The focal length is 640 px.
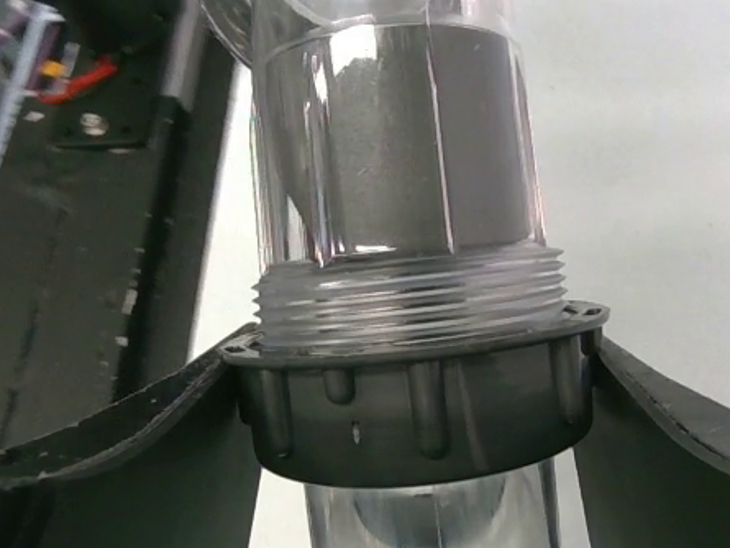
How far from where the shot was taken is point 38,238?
0.422 meters

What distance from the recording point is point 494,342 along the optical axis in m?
0.097

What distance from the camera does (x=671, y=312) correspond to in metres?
0.344

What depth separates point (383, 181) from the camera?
99mm

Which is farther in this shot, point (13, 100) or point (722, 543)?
point (13, 100)

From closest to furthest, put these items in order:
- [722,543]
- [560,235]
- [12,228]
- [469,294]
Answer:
[722,543]
[469,294]
[560,235]
[12,228]

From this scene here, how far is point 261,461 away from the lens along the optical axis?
11.1cm

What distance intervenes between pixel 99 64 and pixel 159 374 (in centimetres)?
22.3

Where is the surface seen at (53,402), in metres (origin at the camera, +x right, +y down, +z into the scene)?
(-0.175, 0.072, 0.380)

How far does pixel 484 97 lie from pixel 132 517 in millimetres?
77

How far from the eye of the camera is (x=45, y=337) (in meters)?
0.395

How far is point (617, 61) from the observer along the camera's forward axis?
400 millimetres

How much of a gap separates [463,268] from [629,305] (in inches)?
11.17

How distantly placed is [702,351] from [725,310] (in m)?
0.027

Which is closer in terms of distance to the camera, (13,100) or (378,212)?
(378,212)

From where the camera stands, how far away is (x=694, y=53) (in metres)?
0.393

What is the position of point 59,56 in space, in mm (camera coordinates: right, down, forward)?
(-213, -153, 467)
